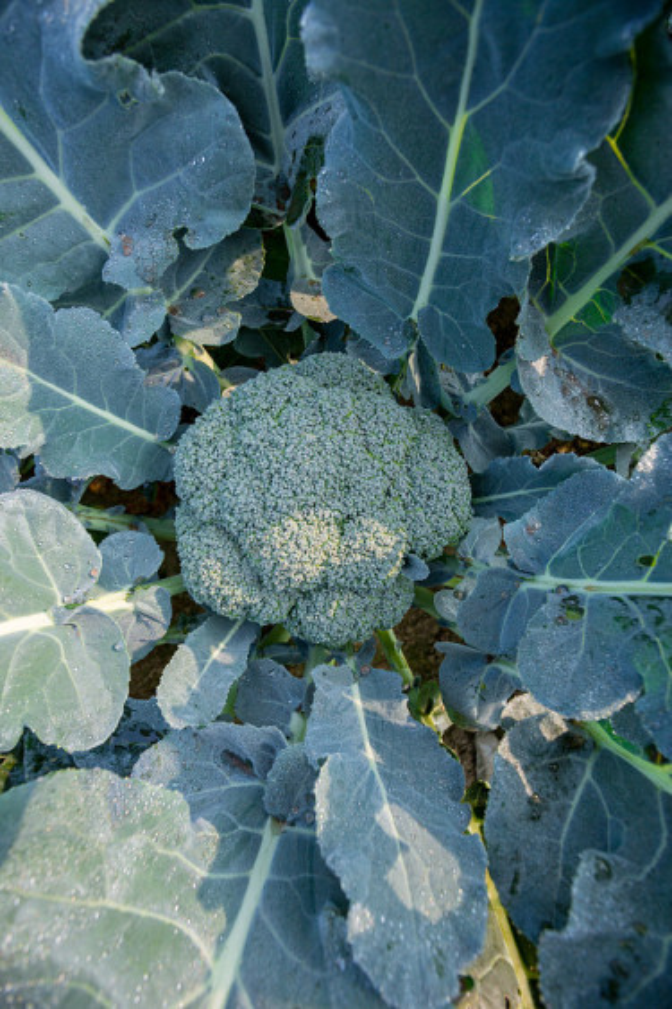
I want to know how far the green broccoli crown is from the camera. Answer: 407 millimeters.
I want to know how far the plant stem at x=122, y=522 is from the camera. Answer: 487 millimeters.
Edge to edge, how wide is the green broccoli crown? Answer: 147 millimeters.
